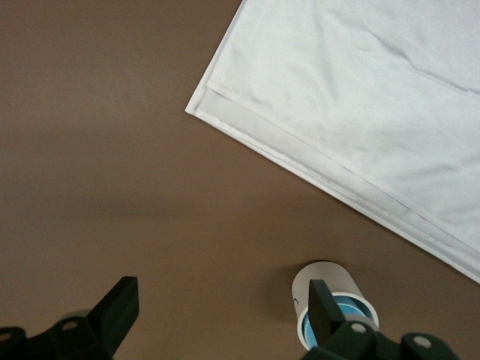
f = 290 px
1. Alignment to the cloth @ (355, 94), two components please: lateral and vertical. (in centimeters) Answer in a sentence.
To point right at the cloth @ (355, 94), I need to shift 15.2 cm to the right and 15.6 cm up.
2. How far forward along the gripper's pointing direction does the cloth @ (355, 94) sit relative to the gripper's fingertips (centimeters)? Answer in a sentence.
The approach-axis offset between the TCP and the cloth @ (355, 94) is 21.2 cm.
